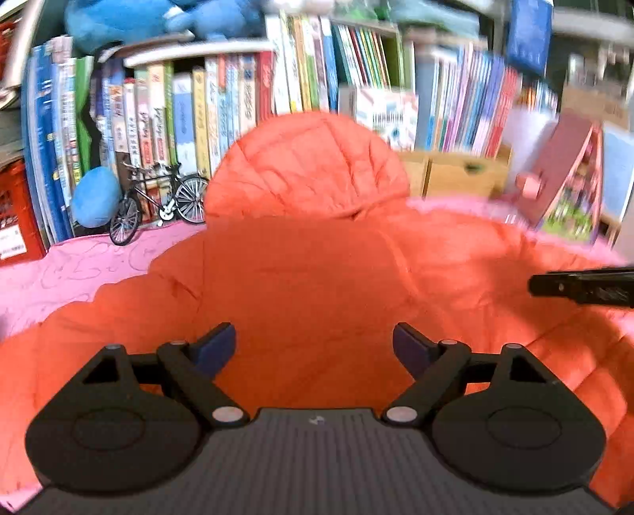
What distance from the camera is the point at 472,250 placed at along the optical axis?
278 millimetres

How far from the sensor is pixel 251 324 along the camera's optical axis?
0.179 metres

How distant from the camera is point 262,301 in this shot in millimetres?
195

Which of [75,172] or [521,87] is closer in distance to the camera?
[75,172]

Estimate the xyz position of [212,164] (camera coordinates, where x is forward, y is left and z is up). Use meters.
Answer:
(0.383, 0.147, 0.129)

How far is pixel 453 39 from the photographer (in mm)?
394

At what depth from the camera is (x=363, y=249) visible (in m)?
0.255

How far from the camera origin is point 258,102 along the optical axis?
0.343 metres

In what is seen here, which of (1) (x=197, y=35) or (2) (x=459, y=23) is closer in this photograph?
(1) (x=197, y=35)

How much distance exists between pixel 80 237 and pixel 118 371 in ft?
1.160

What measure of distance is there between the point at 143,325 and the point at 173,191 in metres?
0.245

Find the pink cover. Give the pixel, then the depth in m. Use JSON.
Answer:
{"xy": [99, 262], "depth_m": 0.278}

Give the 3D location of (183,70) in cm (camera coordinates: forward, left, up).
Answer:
(31.0, 18.0, 25.1)

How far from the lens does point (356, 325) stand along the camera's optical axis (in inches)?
7.50

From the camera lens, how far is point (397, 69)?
1.374 ft

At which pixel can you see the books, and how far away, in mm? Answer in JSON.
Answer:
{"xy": [198, 103], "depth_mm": 338}

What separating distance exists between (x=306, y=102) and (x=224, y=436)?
0.449 metres

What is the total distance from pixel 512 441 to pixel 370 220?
271 millimetres

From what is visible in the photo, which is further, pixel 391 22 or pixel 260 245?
pixel 391 22
